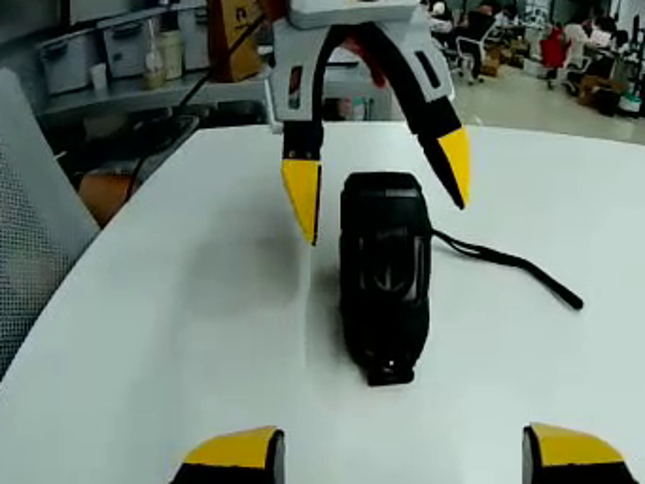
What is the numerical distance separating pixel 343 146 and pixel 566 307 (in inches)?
13.11

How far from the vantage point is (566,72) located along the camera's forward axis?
409.8 centimetres

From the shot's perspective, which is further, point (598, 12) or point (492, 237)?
point (598, 12)

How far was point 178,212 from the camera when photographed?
36.8cm

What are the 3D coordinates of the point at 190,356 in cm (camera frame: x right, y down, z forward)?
(-8.1, 6.6, 22.4)

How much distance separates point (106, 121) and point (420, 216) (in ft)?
6.351

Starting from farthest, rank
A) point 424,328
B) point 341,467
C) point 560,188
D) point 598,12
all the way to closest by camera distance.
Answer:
point 598,12 → point 560,188 → point 424,328 → point 341,467

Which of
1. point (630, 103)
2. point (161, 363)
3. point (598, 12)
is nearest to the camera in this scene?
point (161, 363)

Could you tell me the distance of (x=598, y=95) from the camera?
353.8 cm

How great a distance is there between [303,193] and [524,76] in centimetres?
561.8

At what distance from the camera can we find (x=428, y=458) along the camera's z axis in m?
0.162

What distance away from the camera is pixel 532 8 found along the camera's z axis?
462.1cm

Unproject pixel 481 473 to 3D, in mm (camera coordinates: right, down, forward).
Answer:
(68, 108, 151)

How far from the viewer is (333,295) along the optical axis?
26.3 centimetres

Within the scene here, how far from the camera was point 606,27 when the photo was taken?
3.836 metres

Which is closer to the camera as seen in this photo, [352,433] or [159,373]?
[352,433]

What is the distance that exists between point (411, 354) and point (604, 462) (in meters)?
0.129

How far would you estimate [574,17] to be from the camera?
14.554ft

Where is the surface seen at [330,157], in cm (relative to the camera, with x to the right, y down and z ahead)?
(0.7, -9.7, 45.8)

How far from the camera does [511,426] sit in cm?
17.0

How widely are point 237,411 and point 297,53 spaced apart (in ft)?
0.664

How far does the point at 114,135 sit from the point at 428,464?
1.864 metres

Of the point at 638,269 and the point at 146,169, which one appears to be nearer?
the point at 638,269
